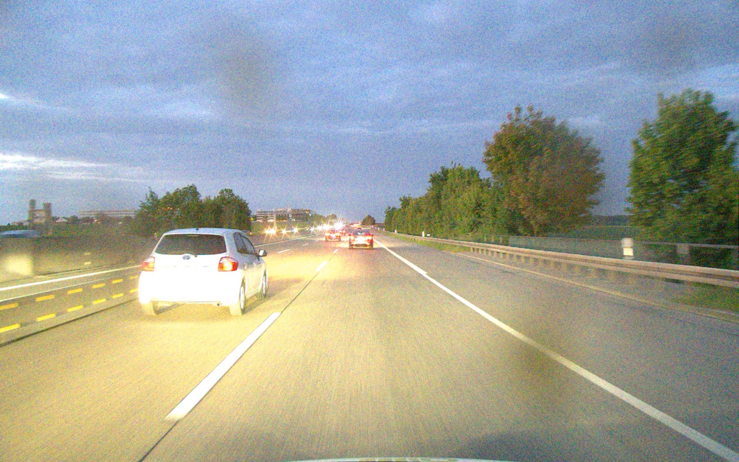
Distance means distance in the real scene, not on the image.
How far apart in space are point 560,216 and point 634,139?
660 cm

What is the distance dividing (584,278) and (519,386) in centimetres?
1265

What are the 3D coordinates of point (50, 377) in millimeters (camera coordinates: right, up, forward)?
(-3349, -1477, 6395)

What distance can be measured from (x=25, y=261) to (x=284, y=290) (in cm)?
828

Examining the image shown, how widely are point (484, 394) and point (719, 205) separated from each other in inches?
1187

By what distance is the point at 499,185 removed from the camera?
47.1 m

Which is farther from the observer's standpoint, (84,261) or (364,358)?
(84,261)

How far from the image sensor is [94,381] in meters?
6.27

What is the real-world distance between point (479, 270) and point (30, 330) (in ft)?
56.4

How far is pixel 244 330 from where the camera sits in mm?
9343

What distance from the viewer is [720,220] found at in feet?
100

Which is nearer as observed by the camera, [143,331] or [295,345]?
[295,345]

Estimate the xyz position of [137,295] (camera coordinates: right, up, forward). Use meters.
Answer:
(-3.43, -0.94, 8.98)

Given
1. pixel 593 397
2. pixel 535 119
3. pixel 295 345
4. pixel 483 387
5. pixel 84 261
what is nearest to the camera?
pixel 593 397

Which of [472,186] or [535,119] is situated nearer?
[535,119]

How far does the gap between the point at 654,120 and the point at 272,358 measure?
3170 cm

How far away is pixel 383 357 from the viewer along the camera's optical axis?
7.43 metres

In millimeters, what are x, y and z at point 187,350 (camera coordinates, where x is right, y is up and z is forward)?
(-2361, -1474, 7789)

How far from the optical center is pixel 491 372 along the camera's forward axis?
6.71 metres

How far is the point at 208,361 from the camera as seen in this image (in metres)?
7.17

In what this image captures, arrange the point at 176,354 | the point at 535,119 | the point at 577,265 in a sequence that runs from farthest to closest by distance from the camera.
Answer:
the point at 535,119
the point at 577,265
the point at 176,354

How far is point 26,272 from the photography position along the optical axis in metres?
18.1

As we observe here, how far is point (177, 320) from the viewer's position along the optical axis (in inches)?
411
